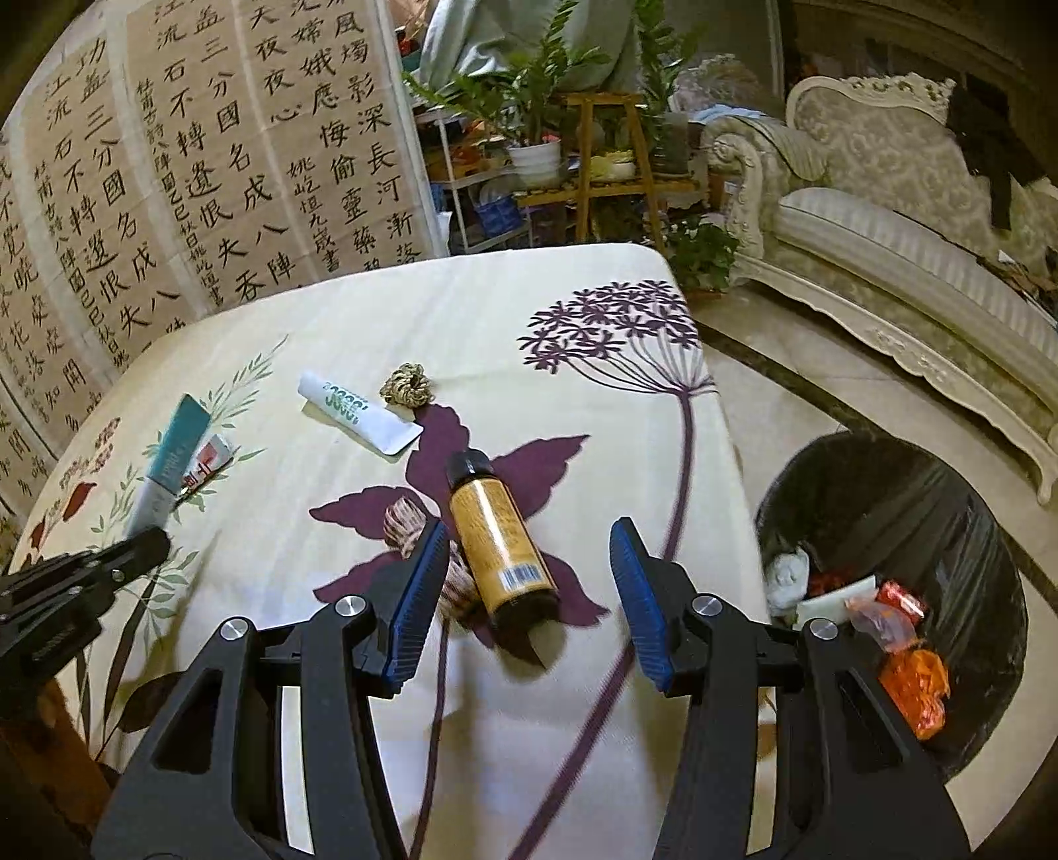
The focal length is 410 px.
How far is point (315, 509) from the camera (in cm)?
17.5
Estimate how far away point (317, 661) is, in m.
0.05
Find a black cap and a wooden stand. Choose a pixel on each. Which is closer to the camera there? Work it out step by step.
Black cap: at (471, 466), depth ≈ 15.5 cm
Wooden stand: at (585, 165), depth ≈ 92.8 cm
Depths: 15.5 < 92.8
Closer to the camera: black cap
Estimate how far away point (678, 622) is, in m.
0.07
